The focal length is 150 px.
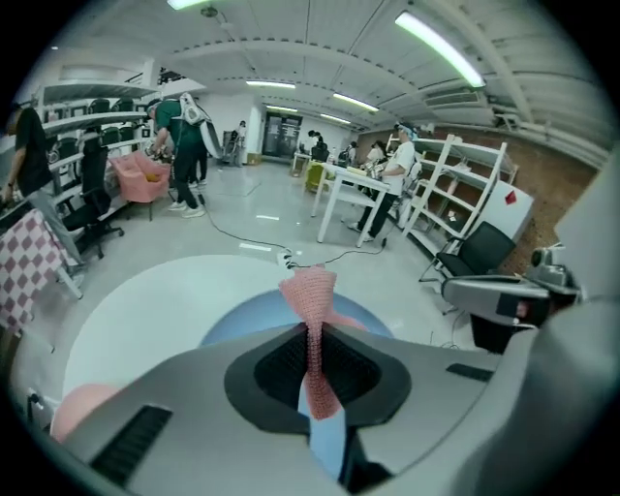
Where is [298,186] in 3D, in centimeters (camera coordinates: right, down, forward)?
(-34.4, -157.5, 343.2)

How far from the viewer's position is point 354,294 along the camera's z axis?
3.805 ft

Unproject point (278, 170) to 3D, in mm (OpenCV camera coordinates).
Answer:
(-1186, -2749, 4642)

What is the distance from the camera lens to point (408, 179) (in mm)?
1481

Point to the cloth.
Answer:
(313, 290)

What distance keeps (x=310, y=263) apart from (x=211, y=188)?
244.2cm

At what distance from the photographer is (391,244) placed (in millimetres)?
2086

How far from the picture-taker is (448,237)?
2.073m

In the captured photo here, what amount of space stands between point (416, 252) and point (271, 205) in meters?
2.435

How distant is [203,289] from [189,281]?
0.036 m

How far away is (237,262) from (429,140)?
3.472 meters

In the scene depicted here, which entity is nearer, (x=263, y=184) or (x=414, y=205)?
(x=414, y=205)

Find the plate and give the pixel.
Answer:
(242, 325)

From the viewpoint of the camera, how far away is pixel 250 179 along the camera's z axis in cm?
311.1

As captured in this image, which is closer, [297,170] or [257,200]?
[257,200]

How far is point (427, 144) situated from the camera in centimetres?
207.0

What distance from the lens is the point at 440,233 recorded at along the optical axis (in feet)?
7.348

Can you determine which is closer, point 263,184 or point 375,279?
point 375,279

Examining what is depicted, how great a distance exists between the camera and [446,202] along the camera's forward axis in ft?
6.815
